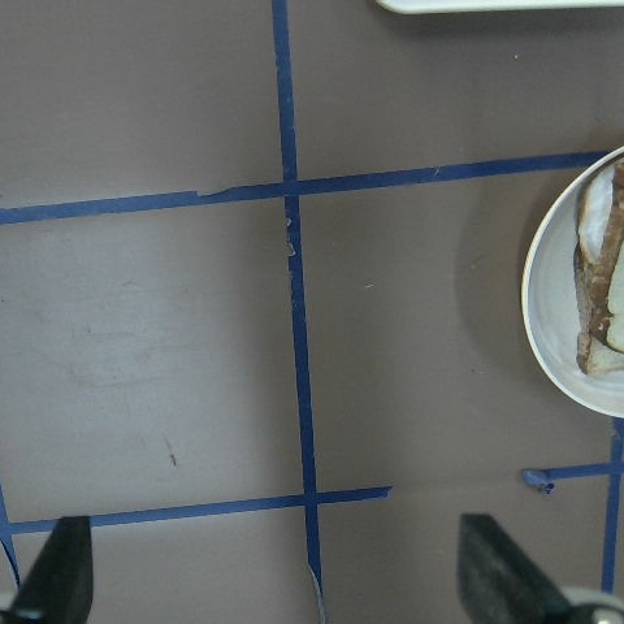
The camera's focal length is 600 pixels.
Is the gripper going to be short of the plate at (551, 324) even after moving 400 mm in the direction it points? Yes or no?
No.
What's the left-right separation from the fingertips to the plate at (551, 324)?
Close to 221 mm right.
Please tell me if, in the camera image, the end effector must shift up or down to be aimed at the plate at (551, 324).
Up, in its own frame.
